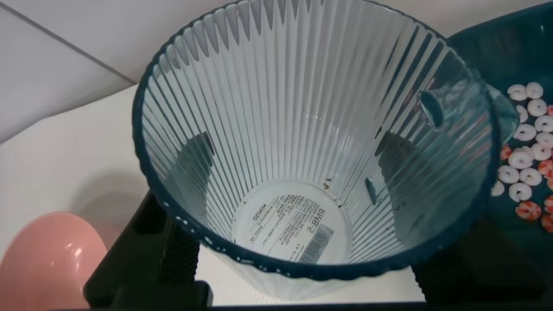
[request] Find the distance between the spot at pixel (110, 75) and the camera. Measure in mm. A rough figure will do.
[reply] 397
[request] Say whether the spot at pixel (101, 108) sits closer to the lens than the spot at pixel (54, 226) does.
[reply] no
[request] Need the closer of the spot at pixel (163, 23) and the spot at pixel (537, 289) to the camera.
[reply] spot at pixel (537, 289)
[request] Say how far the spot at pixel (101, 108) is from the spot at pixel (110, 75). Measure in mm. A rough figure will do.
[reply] 49
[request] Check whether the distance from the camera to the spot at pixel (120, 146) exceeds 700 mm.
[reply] no
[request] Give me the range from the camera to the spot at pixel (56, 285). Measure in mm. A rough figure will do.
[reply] 336
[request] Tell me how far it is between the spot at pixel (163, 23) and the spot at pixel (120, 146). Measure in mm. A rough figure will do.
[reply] 174
